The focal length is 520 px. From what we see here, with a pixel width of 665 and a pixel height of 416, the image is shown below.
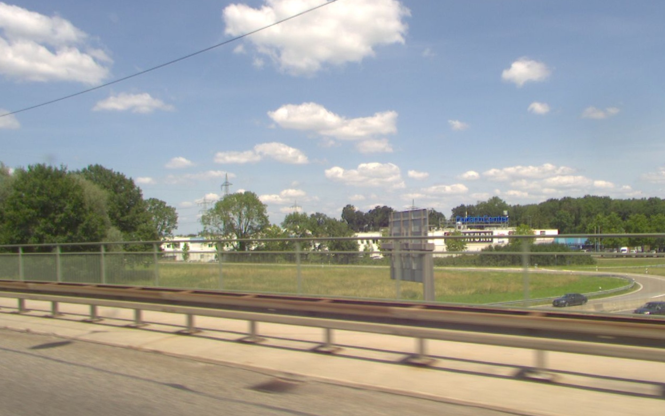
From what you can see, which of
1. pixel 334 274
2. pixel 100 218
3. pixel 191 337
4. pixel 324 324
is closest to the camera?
pixel 324 324

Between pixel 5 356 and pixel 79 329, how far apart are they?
1784 mm

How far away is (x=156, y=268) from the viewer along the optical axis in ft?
46.2

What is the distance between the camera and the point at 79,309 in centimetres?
1141

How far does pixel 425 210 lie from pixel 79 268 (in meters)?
19.7

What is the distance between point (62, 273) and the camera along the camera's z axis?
17.0 metres

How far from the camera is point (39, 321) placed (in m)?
10.00

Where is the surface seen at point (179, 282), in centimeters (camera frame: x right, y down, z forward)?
(-388, 184, 1362)

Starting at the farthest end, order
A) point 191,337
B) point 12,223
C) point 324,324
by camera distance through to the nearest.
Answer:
1. point 12,223
2. point 191,337
3. point 324,324

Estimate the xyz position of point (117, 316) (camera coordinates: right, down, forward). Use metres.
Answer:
(-4.03, 1.99, 10.14)

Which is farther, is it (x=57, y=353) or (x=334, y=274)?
(x=334, y=274)

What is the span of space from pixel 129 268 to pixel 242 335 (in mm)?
8060

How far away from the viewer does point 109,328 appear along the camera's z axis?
8.99m

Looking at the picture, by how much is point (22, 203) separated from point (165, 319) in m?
65.7

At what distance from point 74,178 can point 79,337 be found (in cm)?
6908

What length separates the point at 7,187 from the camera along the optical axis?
250 ft

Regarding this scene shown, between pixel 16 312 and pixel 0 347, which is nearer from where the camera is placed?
pixel 0 347

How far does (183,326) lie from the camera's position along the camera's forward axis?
29.1 feet

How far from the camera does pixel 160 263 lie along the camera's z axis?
14022mm

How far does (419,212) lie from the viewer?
31632mm

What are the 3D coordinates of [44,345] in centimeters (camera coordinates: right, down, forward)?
(-423, 196, 798)

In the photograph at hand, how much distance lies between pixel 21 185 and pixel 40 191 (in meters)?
2.17

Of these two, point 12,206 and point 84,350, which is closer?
point 84,350
